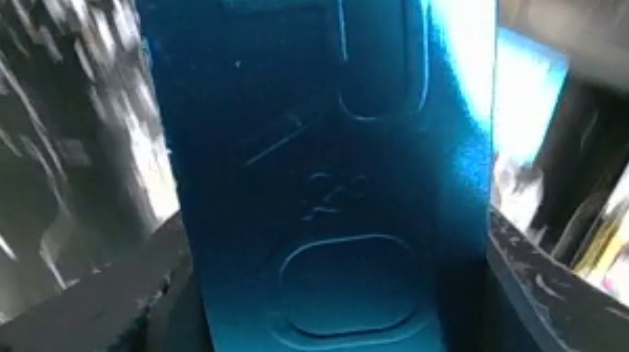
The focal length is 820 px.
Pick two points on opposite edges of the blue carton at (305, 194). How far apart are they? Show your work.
Actual span ≈ 3.9 cm
Endpoints: (179, 194), (487, 194)
Span in pixels = 487 - 179 = 308 px
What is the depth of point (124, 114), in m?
0.375
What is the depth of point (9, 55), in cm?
35.7
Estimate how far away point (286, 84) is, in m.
0.094
